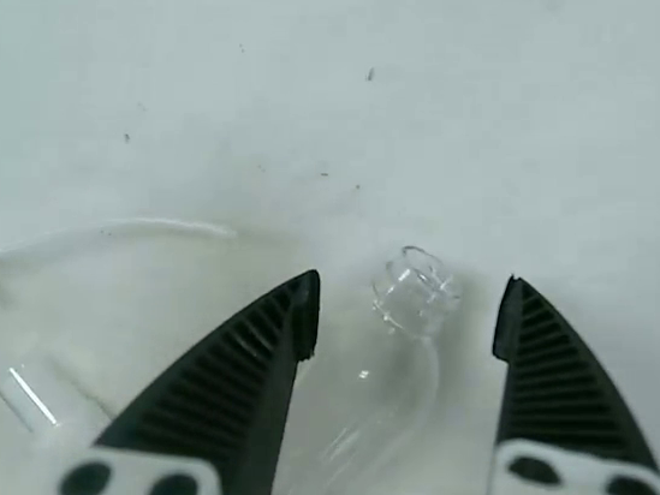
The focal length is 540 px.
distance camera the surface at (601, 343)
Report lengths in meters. It's roughly 0.150 m from the lens.
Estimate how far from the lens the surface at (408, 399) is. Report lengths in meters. The camera is 0.171 m from the surface at (408, 399).
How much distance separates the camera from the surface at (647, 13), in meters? I'd say 0.124 m.
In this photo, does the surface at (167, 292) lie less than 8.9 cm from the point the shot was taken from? no
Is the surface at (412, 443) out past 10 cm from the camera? yes
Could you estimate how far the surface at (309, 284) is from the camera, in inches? Estimated at 5.2 in.
